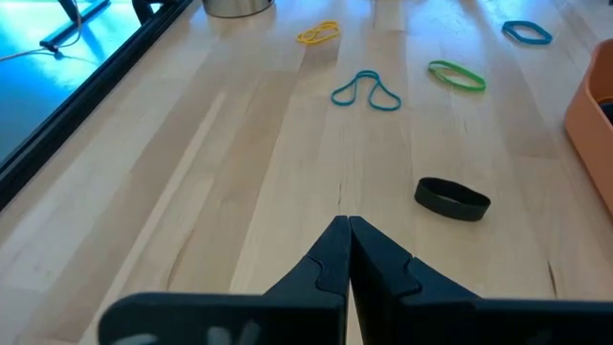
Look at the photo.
**Question:** How far does the figure-eight seen at (367,74) lie from the point of view of this shot?
**Answer:** 15.8 inches

**Question:** Report the depth value at the spot at (80,145).
**Answer:** 13.4 inches

**Question:** How far is the spot at (202,164) to the figure-eight seen at (367,74)?
**Answer:** 9.3 inches

**Question:** How far into the scene is the spot at (244,63), counting from the camera?
**Answer:** 16.9 inches

**Question:** What's the z-distance of the spot at (251,233) from the camera?
**Answer:** 10.4 inches

